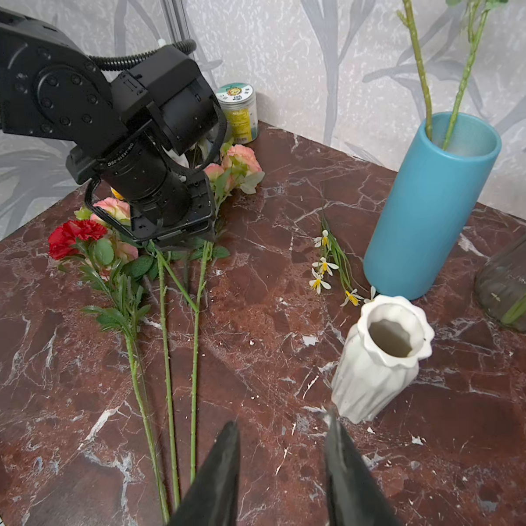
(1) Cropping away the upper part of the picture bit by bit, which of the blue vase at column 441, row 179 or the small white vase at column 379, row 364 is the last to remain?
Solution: The small white vase.
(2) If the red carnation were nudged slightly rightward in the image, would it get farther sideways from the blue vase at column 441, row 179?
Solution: No.
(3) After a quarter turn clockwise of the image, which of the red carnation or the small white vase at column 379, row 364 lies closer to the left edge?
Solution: The small white vase.
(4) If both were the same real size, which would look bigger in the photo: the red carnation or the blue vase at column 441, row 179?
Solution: The blue vase.
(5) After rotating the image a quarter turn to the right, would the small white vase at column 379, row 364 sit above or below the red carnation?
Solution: Below.
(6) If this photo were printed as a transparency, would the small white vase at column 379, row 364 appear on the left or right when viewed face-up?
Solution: Right.
